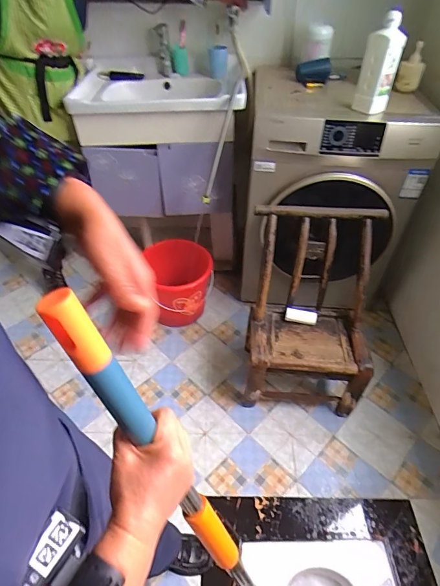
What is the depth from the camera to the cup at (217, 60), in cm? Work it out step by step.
Edge pixels: (218, 44), (218, 80)
Actual span across the view ≈ 14.9 cm
Apparent span = 80 − 44 = 36 px
Focal length ≈ 370 px
Distance from the camera = focal length × actual span / apparent span = 370 × 14.9 / 36 = 153.1 cm
